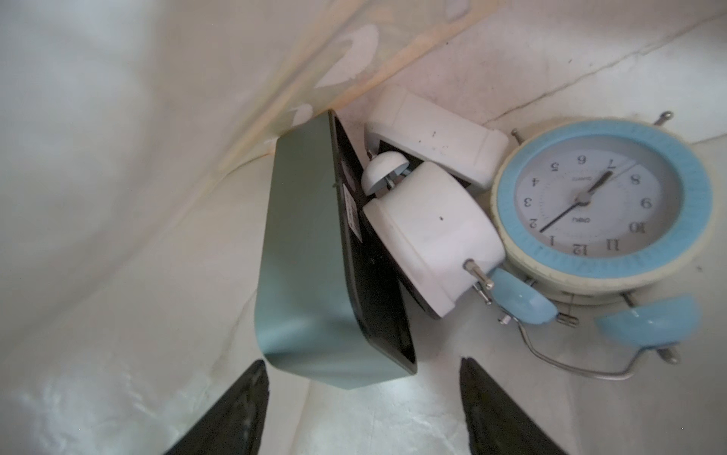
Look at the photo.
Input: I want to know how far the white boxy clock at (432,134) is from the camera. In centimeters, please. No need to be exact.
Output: I'd say 15 cm.
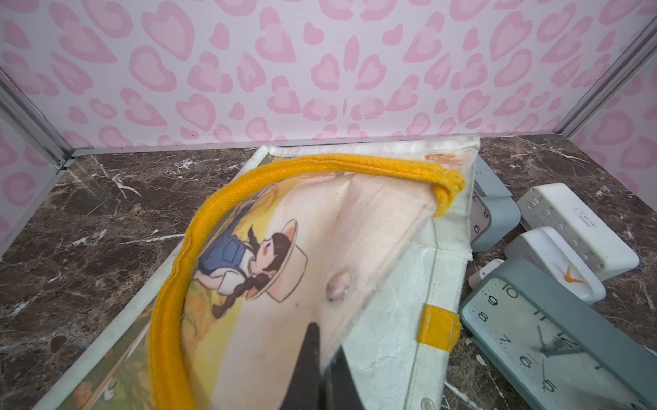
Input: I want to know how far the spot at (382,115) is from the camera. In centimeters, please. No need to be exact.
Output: I'd say 53 cm.
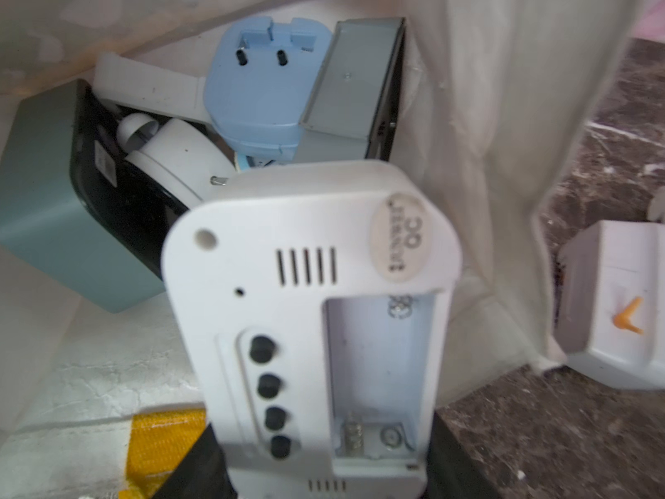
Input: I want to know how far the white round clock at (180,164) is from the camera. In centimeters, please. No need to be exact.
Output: I'd say 20 cm.
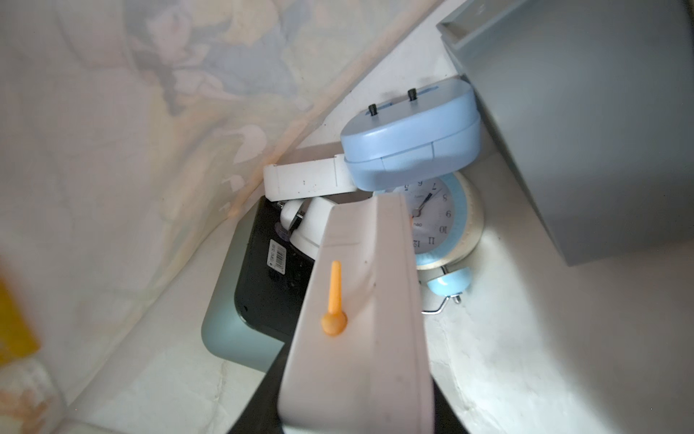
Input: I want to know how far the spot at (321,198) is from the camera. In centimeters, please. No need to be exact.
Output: I'd say 22 cm.
